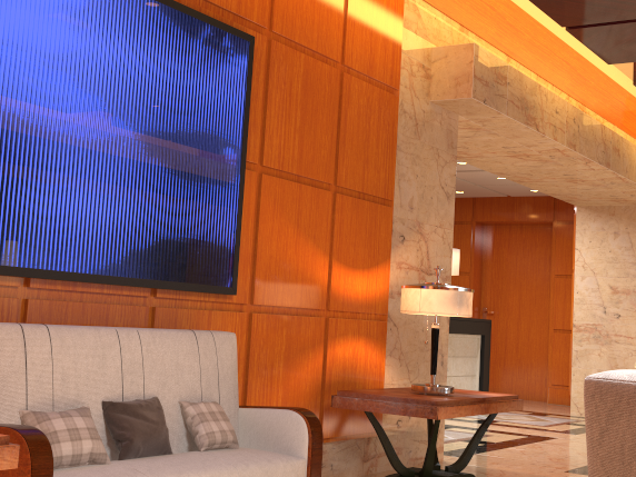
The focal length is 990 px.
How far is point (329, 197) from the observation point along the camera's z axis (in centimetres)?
627

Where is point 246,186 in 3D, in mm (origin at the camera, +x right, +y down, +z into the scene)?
(-404, -296, 5547)

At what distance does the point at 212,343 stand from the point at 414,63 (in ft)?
10.7

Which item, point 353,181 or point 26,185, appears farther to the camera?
point 353,181

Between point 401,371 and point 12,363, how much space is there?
3.78m

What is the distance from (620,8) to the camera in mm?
6719

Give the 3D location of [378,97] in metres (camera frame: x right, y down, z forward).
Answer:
(0.42, -0.98, 6.78)

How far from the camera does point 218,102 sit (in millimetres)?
5255

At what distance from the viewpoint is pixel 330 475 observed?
20.9ft

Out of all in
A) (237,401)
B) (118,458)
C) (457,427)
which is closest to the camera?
(118,458)

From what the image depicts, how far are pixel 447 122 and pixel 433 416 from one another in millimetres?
2907

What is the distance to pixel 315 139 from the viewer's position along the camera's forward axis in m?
6.12

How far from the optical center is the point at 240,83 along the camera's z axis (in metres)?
5.41

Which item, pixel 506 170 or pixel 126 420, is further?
pixel 506 170

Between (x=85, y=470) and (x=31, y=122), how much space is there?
1.48m

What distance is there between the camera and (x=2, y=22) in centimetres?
408

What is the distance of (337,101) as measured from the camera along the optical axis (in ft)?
20.8

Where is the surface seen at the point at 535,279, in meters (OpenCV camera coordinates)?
(3.33, 0.63, 15.11)

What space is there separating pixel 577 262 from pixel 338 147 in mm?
7506

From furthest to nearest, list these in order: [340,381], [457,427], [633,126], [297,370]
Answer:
[633,126]
[457,427]
[340,381]
[297,370]

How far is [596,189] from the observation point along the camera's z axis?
11.5 m

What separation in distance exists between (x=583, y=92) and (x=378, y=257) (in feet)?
15.4

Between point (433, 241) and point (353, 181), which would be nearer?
point (353, 181)
